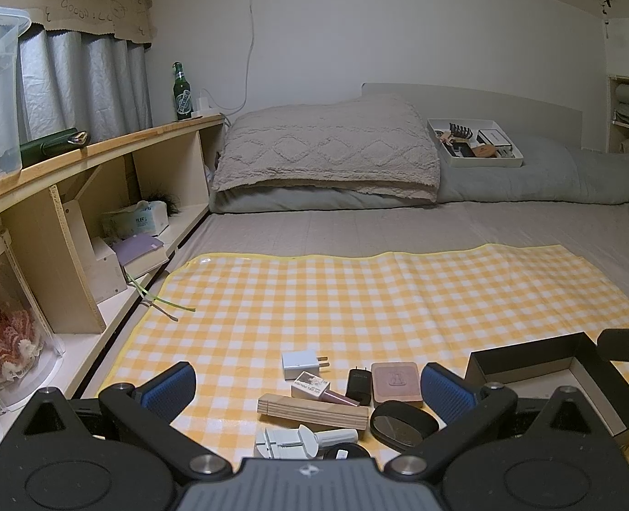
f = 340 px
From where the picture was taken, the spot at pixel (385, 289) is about 25 in away.
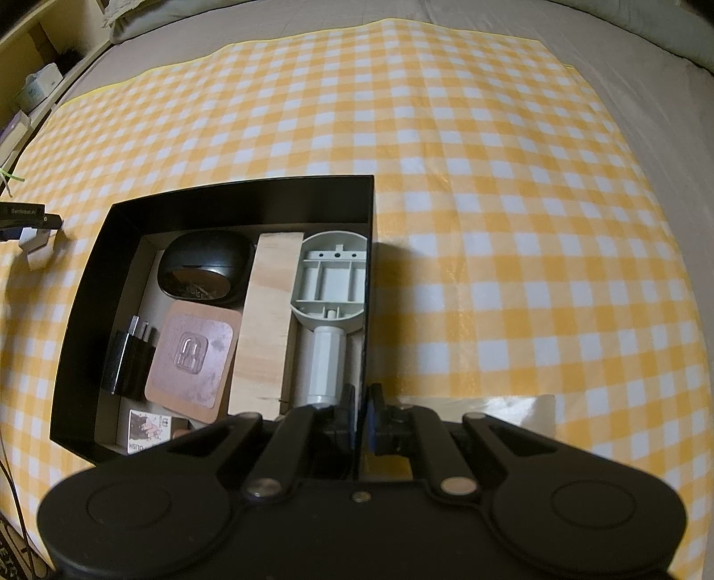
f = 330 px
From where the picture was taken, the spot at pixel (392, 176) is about 10 in away.
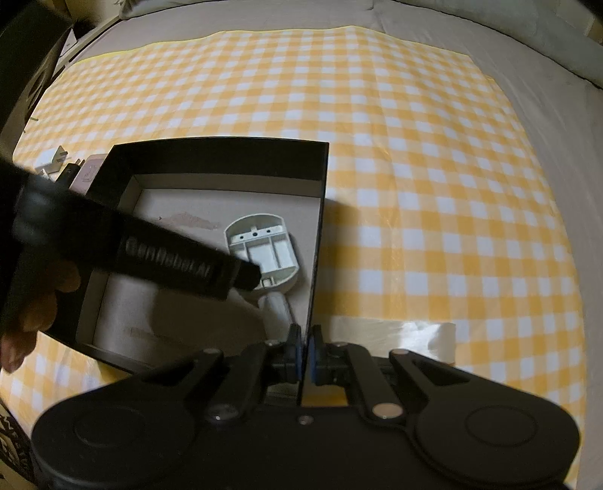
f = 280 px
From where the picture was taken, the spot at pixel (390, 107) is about 12 in away.
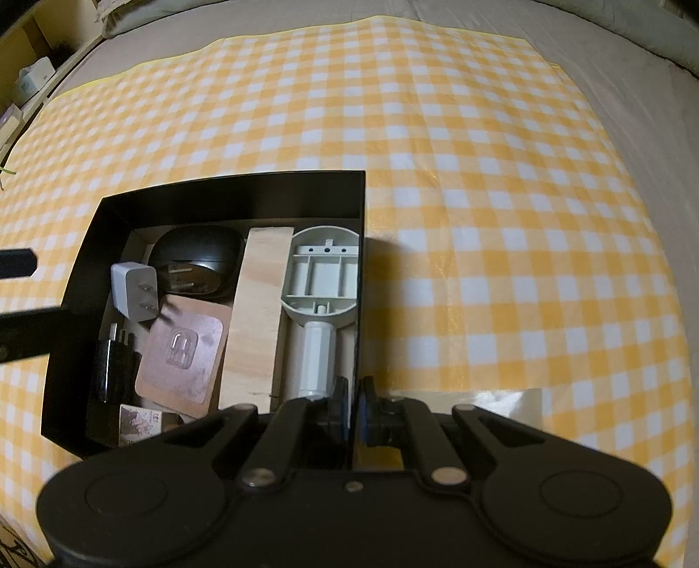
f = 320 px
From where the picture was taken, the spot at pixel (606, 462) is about 2 in away.
